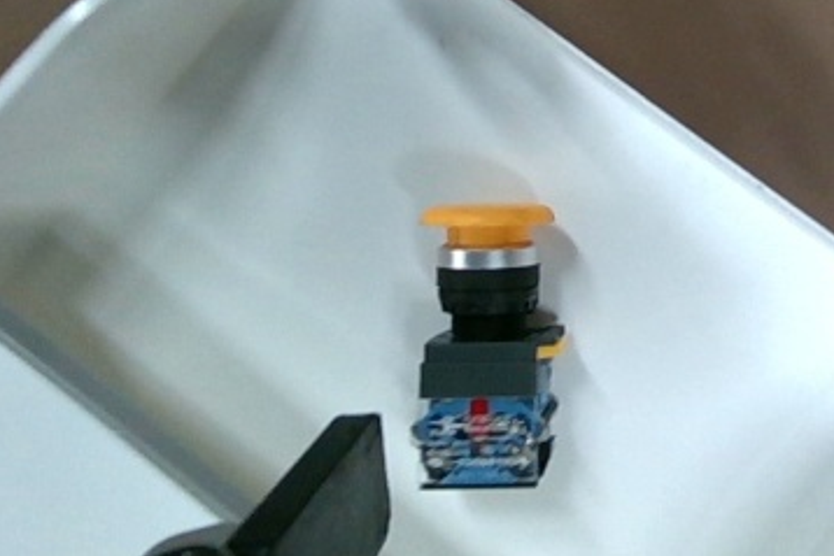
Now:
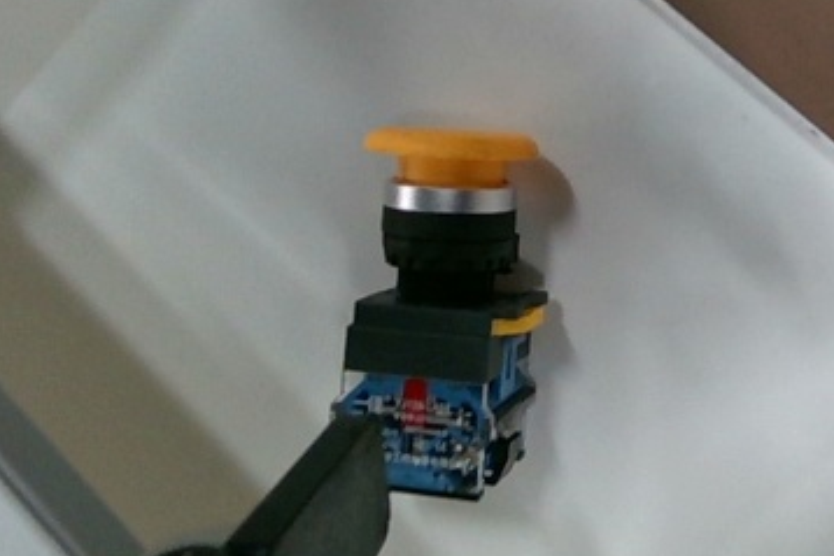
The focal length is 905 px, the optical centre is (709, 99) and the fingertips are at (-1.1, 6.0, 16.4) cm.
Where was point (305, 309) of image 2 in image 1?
[355, 360]
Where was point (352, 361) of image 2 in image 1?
[426, 391]
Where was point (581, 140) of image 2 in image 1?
[582, 206]
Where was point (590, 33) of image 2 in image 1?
[583, 122]
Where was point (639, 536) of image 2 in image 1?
[649, 509]
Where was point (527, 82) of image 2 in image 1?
[535, 163]
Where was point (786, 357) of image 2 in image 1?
[750, 359]
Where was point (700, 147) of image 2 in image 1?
[675, 205]
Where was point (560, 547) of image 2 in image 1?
[585, 526]
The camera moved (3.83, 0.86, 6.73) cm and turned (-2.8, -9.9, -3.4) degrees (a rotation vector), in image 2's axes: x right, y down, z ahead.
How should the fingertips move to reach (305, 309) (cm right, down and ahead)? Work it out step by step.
Match in image 1: (355, 360)
Lens distortion: small
Without the rotation = (355, 360) rotated by (2.8, 9.9, 3.4) degrees = (516, 285)
Parallax in x = 516 - 305 = 211 px
Pixels from centre = 516 - 709 = -193 px
Depth = (focal length × move right - pixels from centre × move ahead) / parallax = (905 × 3.83 - (-193) × 6.73) / 211 = (3466.15 - (-1298.89)) / 211 = 4765.04 / 211 = 22.6 cm
Right of the camera = (x - centre x) × depth / focal length = (305 - 709) × 22.6 / 905 = -10.1 cm
Down from the camera = (y - centre y) × depth / focal length = (309 - 99) × 22.6 / 905 = 5.2 cm
From the fingertips = (right, down, depth) - fingertips = (-10.1, 5.2, 22.6) - (-1.1, 6.0, 16.4) = (-9.0, -0.8, 6.2) cm
Between the fingers? no
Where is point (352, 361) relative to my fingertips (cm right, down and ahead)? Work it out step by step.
Match in image 1: (426, 391)
Lens distortion: small
Without the rotation = (426, 391) rotated by (2.8, 9.9, 3.4) degrees = (579, 321)
Parallax in x = 579 - 352 = 227 px
Pixels from centre = 579 - 709 = -130 px
Depth = (focal length × move right - pixels from centre × move ahead) / parallax = (905 × 3.83 - (-130) × 6.73) / 227 = (3466.15 - (-874.9)) / 227 = 4341.05 / 227 = 19.1 cm
Right of the camera = (x - centre x) × depth / focal length = (352 - 709) × 19.1 / 905 = -7.5 cm
Down from the camera = (y - centre y) × depth / focal length = (361 - 99) × 19.1 / 905 = 5.5 cm
From the fingertips = (right, down, depth) - fingertips = (-7.5, 5.5, 19.1) - (-1.1, 6.0, 16.4) = (-6.4, -0.5, 2.7) cm
Between the fingers? no
